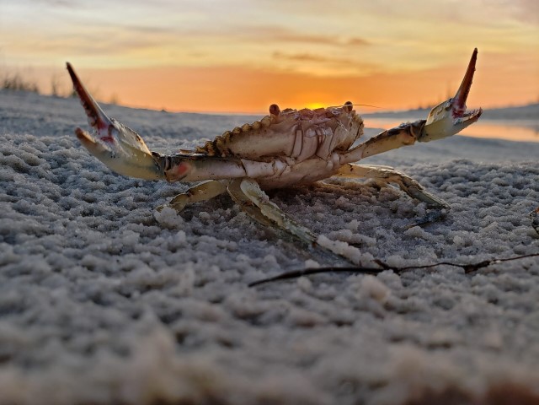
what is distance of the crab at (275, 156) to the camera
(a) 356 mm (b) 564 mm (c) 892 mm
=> (b)
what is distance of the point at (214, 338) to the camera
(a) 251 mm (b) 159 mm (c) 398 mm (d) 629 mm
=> (c)
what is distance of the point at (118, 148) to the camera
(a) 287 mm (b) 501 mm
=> (b)
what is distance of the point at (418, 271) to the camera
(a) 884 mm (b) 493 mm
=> (b)
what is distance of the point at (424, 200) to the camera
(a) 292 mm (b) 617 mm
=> (b)
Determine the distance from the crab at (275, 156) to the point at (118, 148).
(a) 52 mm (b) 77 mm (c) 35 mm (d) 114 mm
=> (d)
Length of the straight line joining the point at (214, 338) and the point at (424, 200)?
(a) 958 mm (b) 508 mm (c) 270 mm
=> (c)
